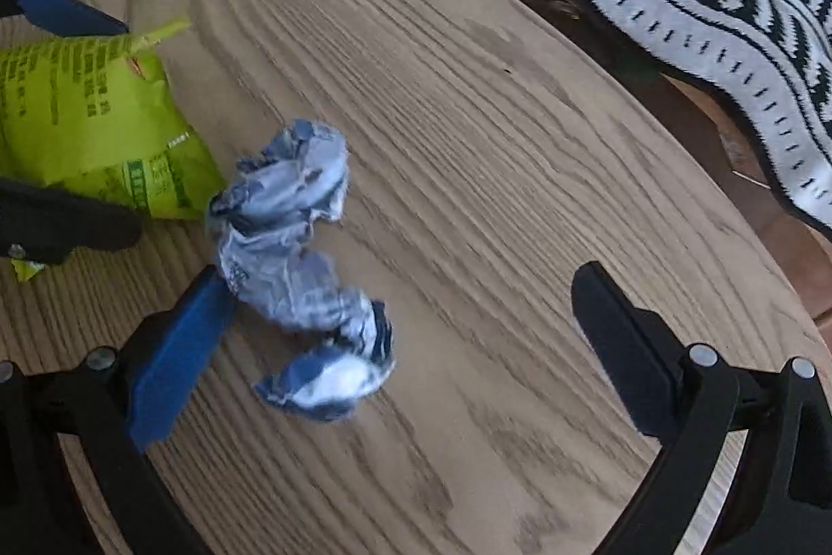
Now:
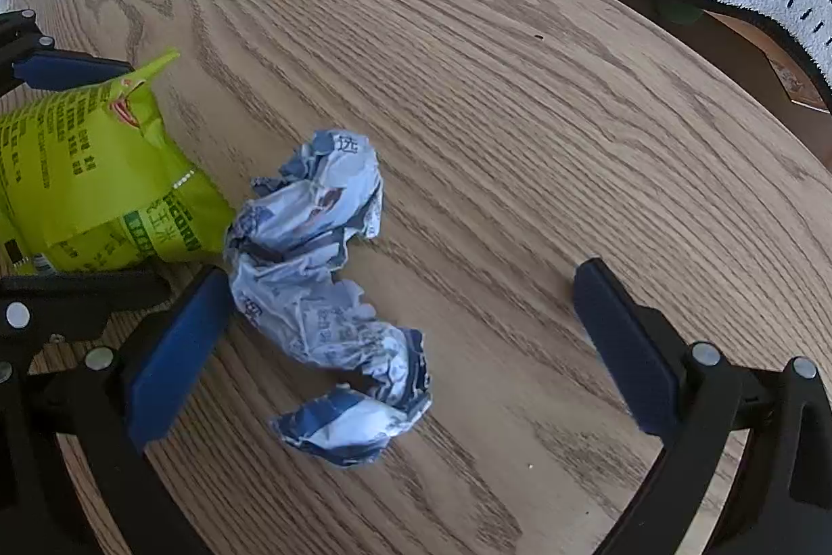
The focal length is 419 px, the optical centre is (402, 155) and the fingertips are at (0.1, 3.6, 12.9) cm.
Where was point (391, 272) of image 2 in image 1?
[353, 251]
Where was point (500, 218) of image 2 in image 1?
[452, 218]
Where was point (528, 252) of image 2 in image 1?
[473, 250]
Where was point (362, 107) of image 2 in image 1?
[340, 102]
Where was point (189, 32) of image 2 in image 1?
[187, 2]
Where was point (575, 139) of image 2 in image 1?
[525, 163]
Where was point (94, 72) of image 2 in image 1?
[92, 21]
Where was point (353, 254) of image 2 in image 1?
[320, 232]
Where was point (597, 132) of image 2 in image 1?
[545, 160]
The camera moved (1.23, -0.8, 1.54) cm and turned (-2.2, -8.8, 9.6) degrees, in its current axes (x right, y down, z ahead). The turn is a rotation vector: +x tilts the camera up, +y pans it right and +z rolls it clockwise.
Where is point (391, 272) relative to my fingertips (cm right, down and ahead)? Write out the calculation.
In image 1: (353, 251)
Lens distortion: small
With the camera's turn undone = (353, 251) rotated by (2.2, 8.8, -9.6) degrees = (433, 235)
Shift in x = 433 - 391 = 42 px
Pixels from centre = 433 - 402 = 31 px
Depth = (focal length * move right - pixels from centre * move ahead) / shift = (419 * 1.23 - 31 * 1.54) / 42 = (515.37 - 47.74) / 42 = 467.63 / 42 = 11.1 cm
Right of the camera = (x - centre x) * depth / focal length = (391 - 402) * 11.1 / 419 = -0.3 cm
Down from the camera = (y - centre y) * depth / focal length = (272 - 155) * 11.1 / 419 = 3.1 cm
From the fingertips = (right, down, depth) - fingertips = (-0.3, 3.1, 11.1) - (0.1, 3.6, 12.9) = (-0.4, -0.5, -1.8) cm
Would the fingertips close on that exact spot? yes
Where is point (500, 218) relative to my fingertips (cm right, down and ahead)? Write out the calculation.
In image 1: (452, 218)
Lens distortion: small
With the camera's turn undone = (452, 218) rotated by (2.2, 8.8, -9.6) degrees = (527, 189)
Shift in y = 189 - 218 = -29 px
Pixels from centre = 189 - 155 = 34 px
Depth = (focal length * move down - pixels from centre * move ahead) / shift = (419 * (-0.8) - 34 * 1.54) / (-29) = (-335.2 - 52.36) / (-29) = -387.56 / (-29) = 13.4 cm
Right of the camera = (x - centre x) * depth / focal length = (500 - 402) * 13.4 / 419 = 3.1 cm
Down from the camera = (y - centre y) * depth / focal length = (218 - 155) * 13.4 / 419 = 2.0 cm
From the fingertips = (right, down, depth) - fingertips = (3.1, 2.0, 13.4) - (0.1, 3.6, 12.9) = (3.0, -1.6, 0.5) cm
Would the fingertips close on that exact spot? maybe
